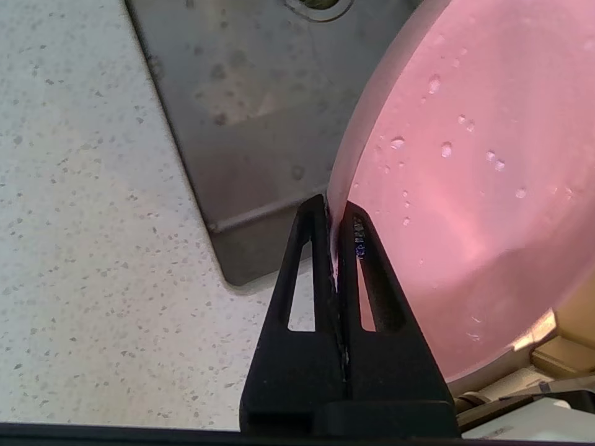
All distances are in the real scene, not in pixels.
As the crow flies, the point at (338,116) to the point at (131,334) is 39.1 centimetres.
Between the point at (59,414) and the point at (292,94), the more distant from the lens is the point at (292,94).
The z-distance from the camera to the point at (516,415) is 41.0 centimetres.
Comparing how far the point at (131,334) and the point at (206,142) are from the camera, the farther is the point at (206,142).
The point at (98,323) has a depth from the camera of 25.9 centimetres.
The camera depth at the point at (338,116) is 54.4 centimetres.
